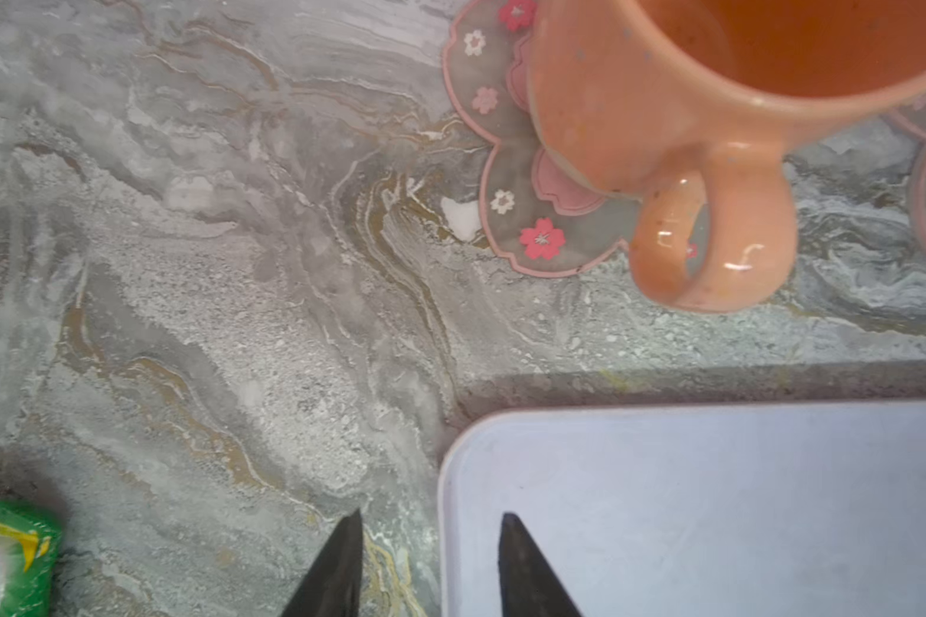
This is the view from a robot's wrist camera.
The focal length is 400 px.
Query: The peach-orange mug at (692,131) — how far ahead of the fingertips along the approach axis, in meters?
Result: For the fingertips to be even with the peach-orange mug at (692,131), the arm must advance 0.036 m.
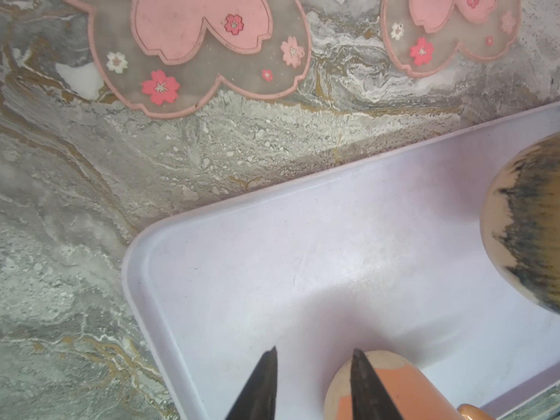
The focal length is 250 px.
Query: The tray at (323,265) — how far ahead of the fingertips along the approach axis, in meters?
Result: For the fingertips to be even with the tray at (323,265), the arm must advance 0.092 m.
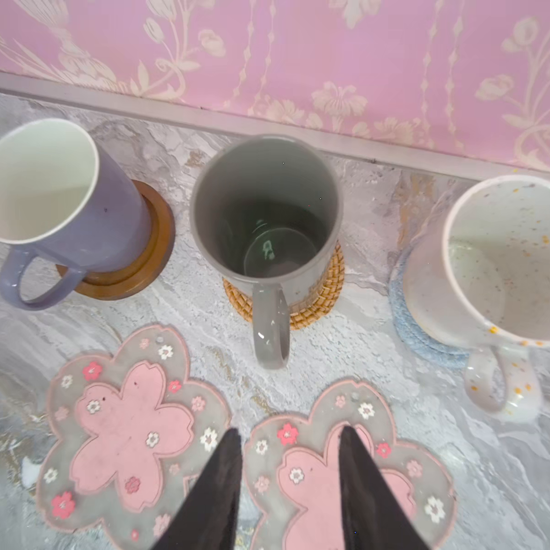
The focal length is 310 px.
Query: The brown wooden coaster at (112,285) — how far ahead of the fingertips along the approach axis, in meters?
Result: For the fingertips to be even with the brown wooden coaster at (112,285), the arm must advance 0.177 m.
